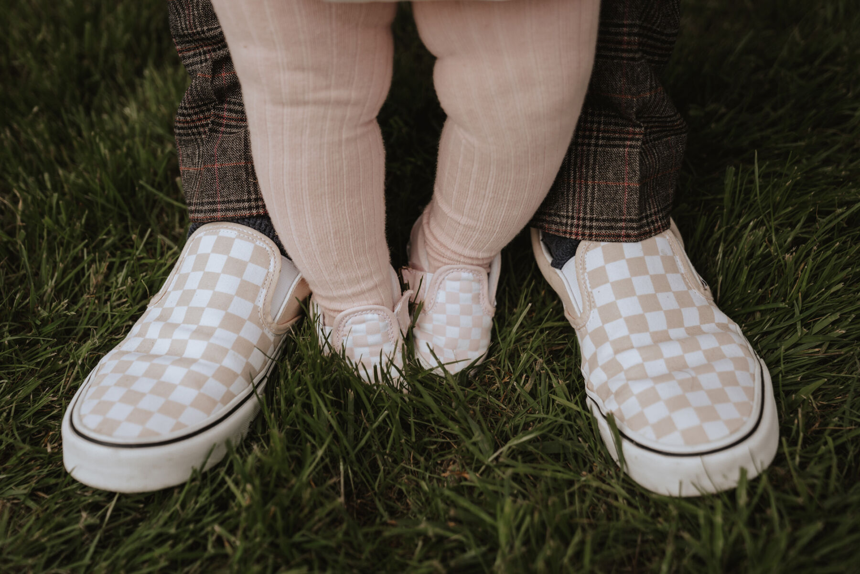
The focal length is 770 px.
Side to side, the width of the checkered slip-on sneaker located at (666, 366) is about 108 mm.
